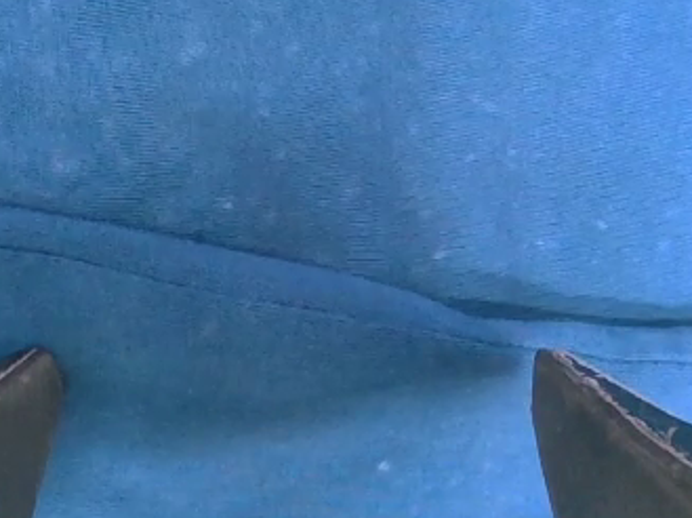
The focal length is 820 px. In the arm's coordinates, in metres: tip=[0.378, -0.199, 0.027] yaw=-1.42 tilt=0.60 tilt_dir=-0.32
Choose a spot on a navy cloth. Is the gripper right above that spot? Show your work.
Navy cloth: pixel (295, 72)
Going straight down, the gripper lands at: (277, 346)
Gap right in the image ≈ 0.006 m
Gap up in the image ≈ 0.050 m
Image right, in the arm's axes = (cos(yaw), sin(yaw)) = (cos(-1.42), sin(-1.42)) = (0.150, -0.989)
Image up, in the arm's axes = (-sin(yaw), cos(yaw)) = (0.989, 0.150)
Move = gap right × image right + gap up × image up = 0.006 × (0.150, -0.989) + 0.050 × (0.989, 0.150) = (0.050, 0.002) m
New position = tip + move = (0.378, -0.199) + (0.050, 0.002) = (0.428, -0.197) m
Distance to move = √(0.050² + 0.002²) = 0.050 m
Lined up (within 0.02 m)? 0.050 ≥ 0.02, so no
